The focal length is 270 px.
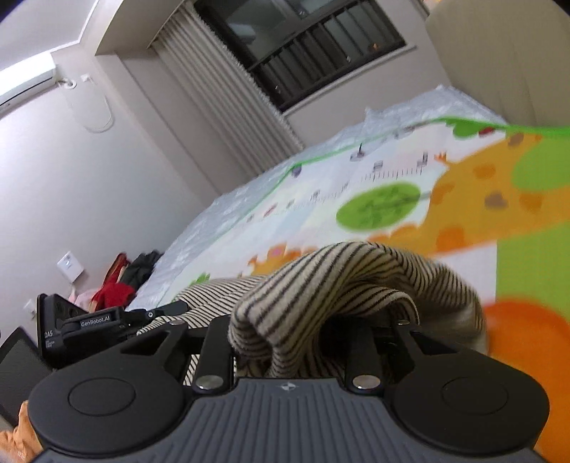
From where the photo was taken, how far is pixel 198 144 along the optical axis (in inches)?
86.15

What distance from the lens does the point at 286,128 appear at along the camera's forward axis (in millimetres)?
2120

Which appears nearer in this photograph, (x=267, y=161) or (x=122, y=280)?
(x=122, y=280)

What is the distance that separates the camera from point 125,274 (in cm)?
120.7

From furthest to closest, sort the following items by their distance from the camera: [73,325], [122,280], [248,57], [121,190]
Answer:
[248,57] → [121,190] → [122,280] → [73,325]

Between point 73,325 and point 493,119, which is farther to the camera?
point 493,119

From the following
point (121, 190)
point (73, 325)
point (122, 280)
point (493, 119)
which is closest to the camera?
point (73, 325)

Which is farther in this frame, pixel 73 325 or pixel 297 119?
pixel 297 119

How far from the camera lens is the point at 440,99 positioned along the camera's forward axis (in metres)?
0.740

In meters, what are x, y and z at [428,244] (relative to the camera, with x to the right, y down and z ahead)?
(0.168, 0.002, 0.292)

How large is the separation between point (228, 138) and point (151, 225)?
44.40 inches

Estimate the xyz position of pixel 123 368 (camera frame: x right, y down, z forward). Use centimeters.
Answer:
(-4.4, 3.3, 5.5)

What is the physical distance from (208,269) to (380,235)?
508mm

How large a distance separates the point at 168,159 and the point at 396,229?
2.053 m

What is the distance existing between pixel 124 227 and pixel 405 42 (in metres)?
2.407

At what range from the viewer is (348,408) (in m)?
0.049

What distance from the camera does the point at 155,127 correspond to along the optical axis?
188.1cm

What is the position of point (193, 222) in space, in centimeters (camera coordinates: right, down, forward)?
(-68.2, -15.2, 180.4)

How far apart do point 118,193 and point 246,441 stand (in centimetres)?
199.3

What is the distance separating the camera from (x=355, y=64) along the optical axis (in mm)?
1688

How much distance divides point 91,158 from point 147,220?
25.74 inches

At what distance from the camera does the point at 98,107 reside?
1513 millimetres

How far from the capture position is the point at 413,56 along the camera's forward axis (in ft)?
4.640
